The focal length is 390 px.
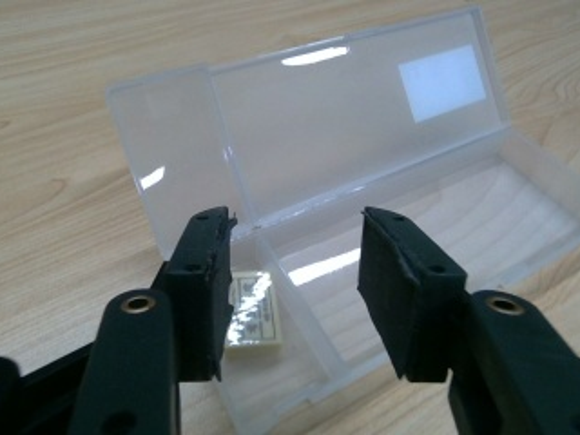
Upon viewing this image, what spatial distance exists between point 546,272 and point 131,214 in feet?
0.685

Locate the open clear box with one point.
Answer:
(454,194)

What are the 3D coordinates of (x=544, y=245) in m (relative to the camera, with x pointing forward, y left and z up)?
(0.213, -0.131, -0.014)

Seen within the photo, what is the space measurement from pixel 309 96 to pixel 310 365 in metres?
0.119

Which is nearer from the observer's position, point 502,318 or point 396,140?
point 502,318

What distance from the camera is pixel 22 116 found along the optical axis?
0.227 meters

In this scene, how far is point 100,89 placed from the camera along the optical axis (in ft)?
0.826

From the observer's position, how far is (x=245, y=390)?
15.1cm

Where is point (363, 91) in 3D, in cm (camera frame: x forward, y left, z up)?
(20.0, -3.6, 6.3)

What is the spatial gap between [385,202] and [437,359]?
147 mm

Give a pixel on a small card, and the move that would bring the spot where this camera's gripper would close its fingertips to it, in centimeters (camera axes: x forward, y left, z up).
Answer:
[256,314], offset (4.9, 1.5, -3.4)

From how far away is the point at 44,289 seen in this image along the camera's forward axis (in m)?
0.164

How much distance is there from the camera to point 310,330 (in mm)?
168

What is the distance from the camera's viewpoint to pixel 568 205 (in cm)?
23.3

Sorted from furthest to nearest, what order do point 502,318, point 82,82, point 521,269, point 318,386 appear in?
1. point 82,82
2. point 521,269
3. point 318,386
4. point 502,318

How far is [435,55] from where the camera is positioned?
0.221 metres

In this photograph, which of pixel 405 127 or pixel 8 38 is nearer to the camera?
pixel 405 127

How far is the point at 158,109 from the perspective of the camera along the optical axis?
0.153 metres

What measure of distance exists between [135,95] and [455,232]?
0.169 m
